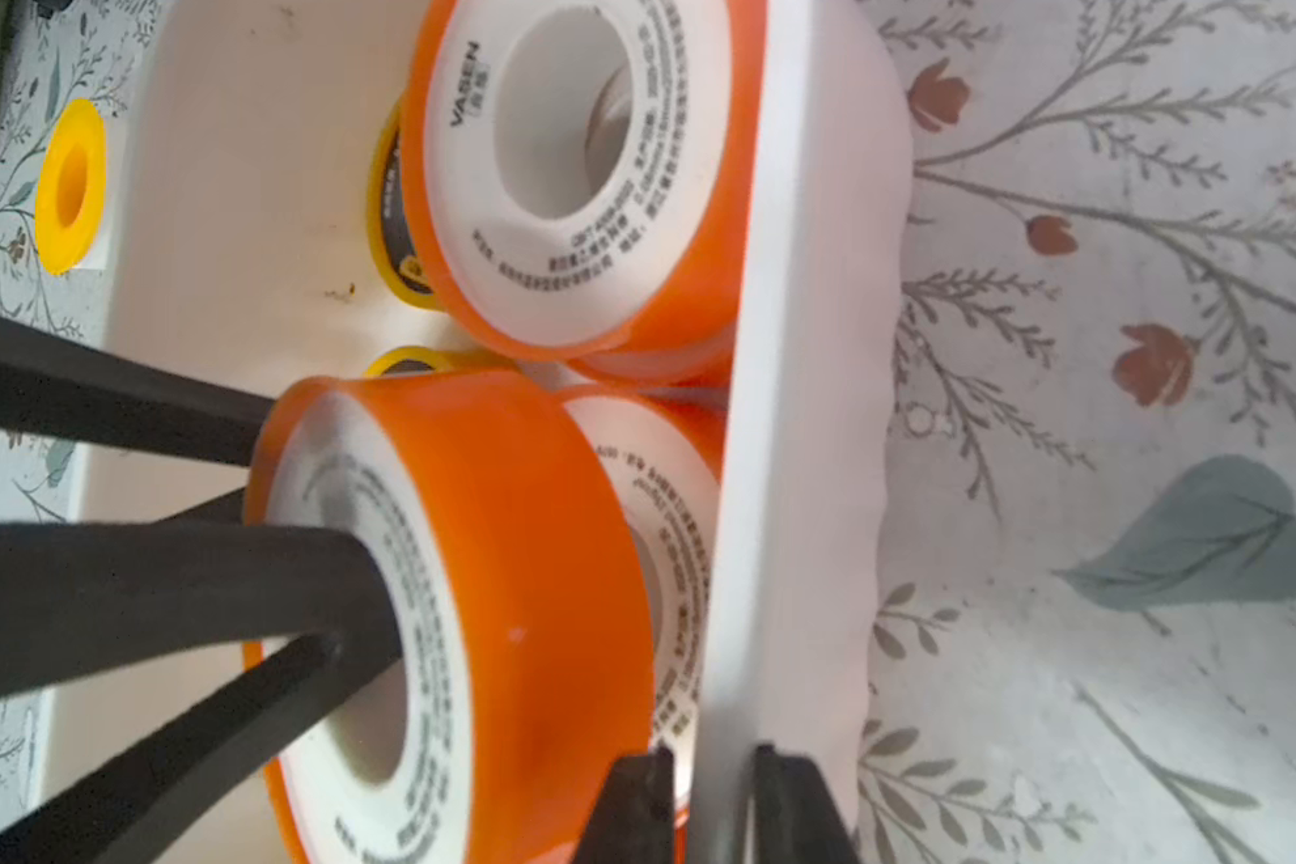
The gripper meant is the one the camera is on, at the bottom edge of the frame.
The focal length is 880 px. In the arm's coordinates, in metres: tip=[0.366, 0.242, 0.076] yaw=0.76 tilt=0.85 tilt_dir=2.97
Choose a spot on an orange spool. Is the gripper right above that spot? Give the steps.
Orange spool: at (542, 575)
Going straight down, the gripper lands at: (715, 811)
Gap right in the image: about -0.021 m
Gap up in the image: about 0.023 m
Image right, in the arm's axes = (cos(yaw), sin(yaw)) = (cos(0.76), sin(0.76)) = (0.725, 0.689)
Image up, in the arm's axes = (-sin(yaw), cos(yaw)) = (-0.689, 0.725)
Move = gap right * image right + gap up * image up = -0.021 * (0.725, 0.689) + 0.023 * (-0.689, 0.725) = (-0.031, 0.002) m
Goal = tip + move = (0.366, 0.242) + (-0.031, 0.002) = (0.335, 0.244) m
Distance to move = sqrt((-0.031)^2 + 0.002^2) = 0.031 m
Lined up (within 0.02 m)? 0.031 >= 0.02, so no
